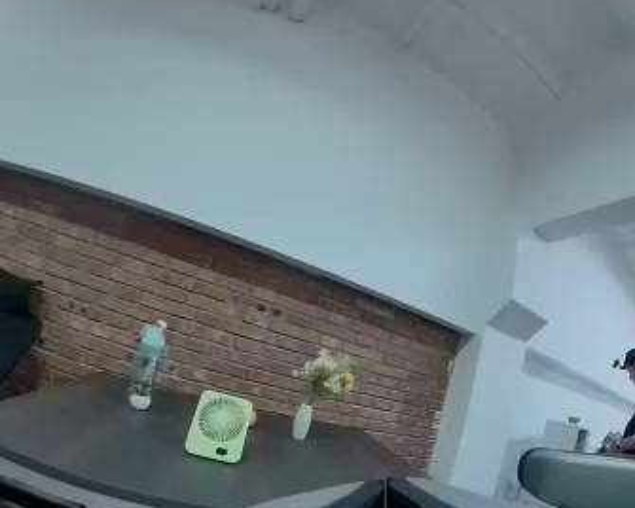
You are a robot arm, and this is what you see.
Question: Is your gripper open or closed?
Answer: It looks closed

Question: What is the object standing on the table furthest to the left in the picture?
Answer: A light blue bottle

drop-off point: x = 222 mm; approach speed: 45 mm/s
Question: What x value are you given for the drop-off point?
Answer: 222 mm

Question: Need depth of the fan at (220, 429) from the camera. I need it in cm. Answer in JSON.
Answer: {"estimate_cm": 61.3}

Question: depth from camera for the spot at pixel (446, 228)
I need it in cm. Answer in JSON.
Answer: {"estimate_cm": 153.3}

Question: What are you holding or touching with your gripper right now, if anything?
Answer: Your gripper isn't holding or touching anything.

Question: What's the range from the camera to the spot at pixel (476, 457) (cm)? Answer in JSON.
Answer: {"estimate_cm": 113.8}

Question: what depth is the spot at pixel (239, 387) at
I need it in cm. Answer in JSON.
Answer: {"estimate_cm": 116.3}

